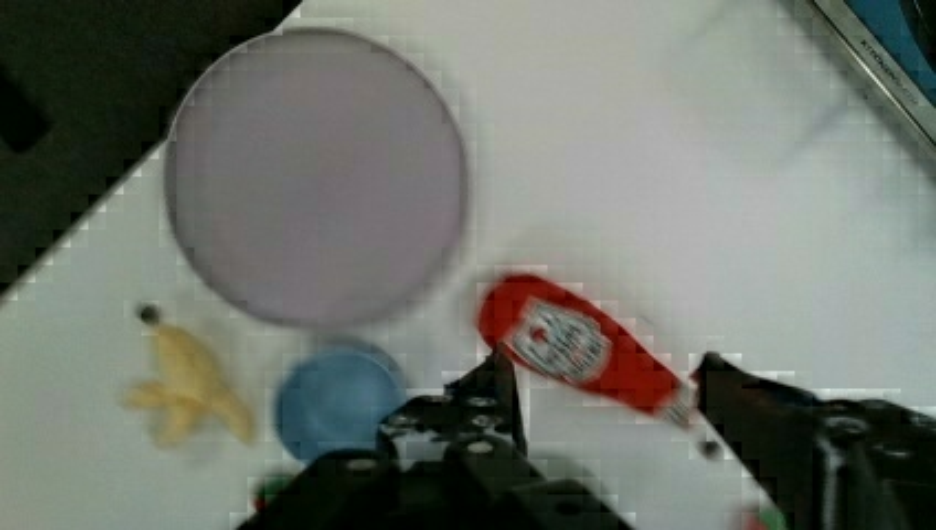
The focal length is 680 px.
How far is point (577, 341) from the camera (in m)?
0.562
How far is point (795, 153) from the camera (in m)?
0.597
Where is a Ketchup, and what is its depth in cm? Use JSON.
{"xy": [579, 354], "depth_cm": 56.1}
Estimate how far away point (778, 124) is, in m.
0.596
